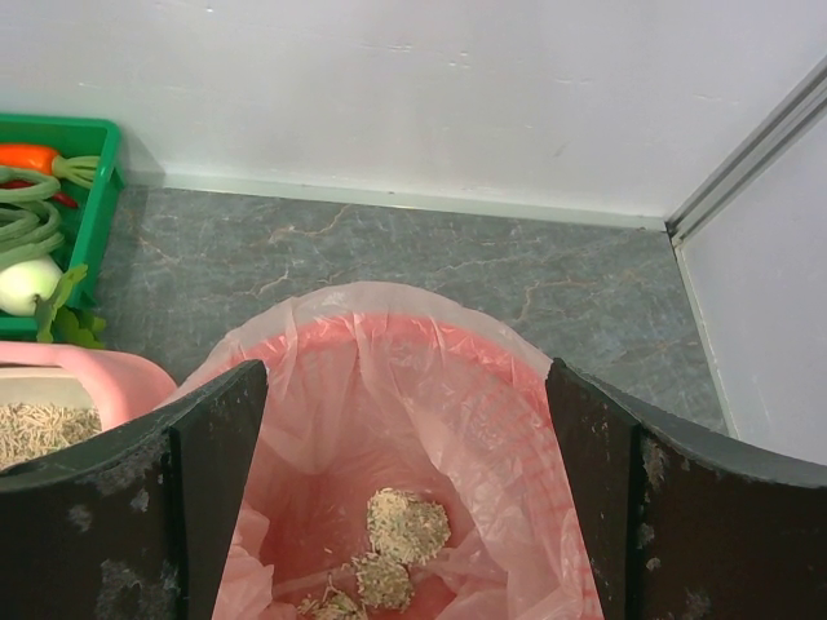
### Along the approach vector, what's the offset from the TCP to the translucent pink bag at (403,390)?
0.076 m

